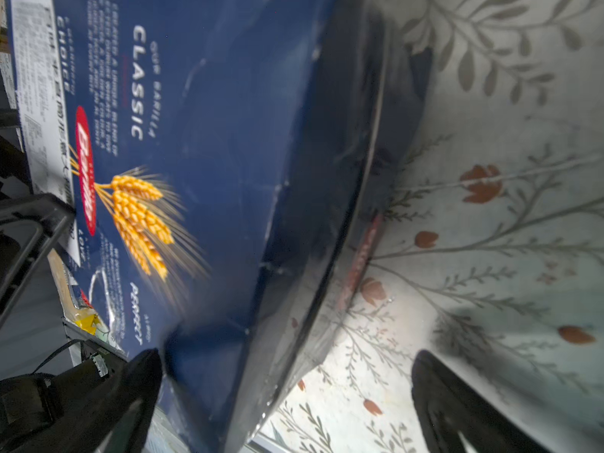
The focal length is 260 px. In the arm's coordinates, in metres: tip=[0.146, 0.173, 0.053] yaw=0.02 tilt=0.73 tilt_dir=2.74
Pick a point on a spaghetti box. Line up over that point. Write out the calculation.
Spaghetti box: pixel (219, 120)
Going straight down, the gripper lands at: (283, 365)
Gap right in the image ~ 0.006 m, ignoring height (the point only appears left of the landing spot because of the viewpoint)
Gap up in the image ~ 0.077 m
Image right, in the arm's axes = (cos(yaw), sin(yaw)) = (cos(0.02), sin(0.02)) = (1.000, 0.020)
Image up, in the arm's axes = (-sin(yaw), cos(yaw)) = (-0.020, 1.000)
Move = gap right * image right + gap up * image up = 0.006 * (1.000, 0.020) + 0.077 * (-0.020, 1.000) = (0.004, 0.077) m
New position = tip + move = (0.146, 0.173) + (0.004, 0.077) = (0.150, 0.250) m
Length of the move = sqrt(0.004**2 + 0.077**2) = 0.077 m
Lined up before the move (within 0.02 m)? 0.077 >= 0.02, so no
